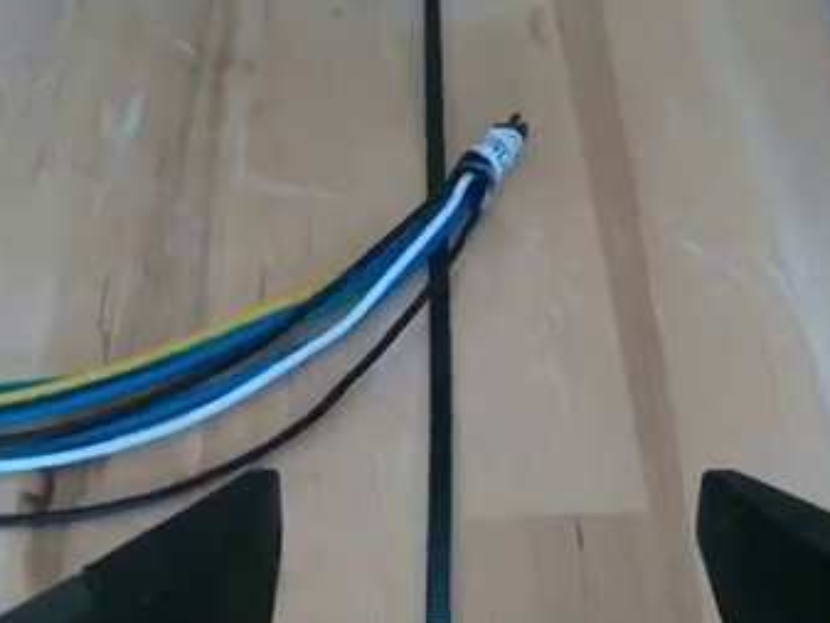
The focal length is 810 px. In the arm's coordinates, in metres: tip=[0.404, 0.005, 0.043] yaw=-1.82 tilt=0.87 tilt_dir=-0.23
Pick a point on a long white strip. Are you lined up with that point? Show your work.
Long white strip: at (13, 466)
Going straight down, the gripper lands at: (486, 614)
Offset right in the picture ≈ -0.097 m
Offset up in the picture ≈ 0.030 m
Picture right, in the arm's axes = (cos(yaw), sin(yaw)) = (cos(-1.82), sin(-1.82)) = (-0.247, -0.969)
Picture up, in the arm's axes = (-sin(yaw), cos(yaw)) = (0.969, -0.247)
Move = offset right × picture right + offset up × picture up = -0.097 × (-0.247, -0.969) + 0.030 × (0.969, -0.247) = (0.053, 0.087) m
Goal = tip + move = (0.404, 0.005) + (0.053, 0.087) = (0.457, 0.092) m
Length of the move = √(0.053² + 0.087²) = 0.102 m
Lined up (within 0.02 m)? 0.102 ≥ 0.02, so no
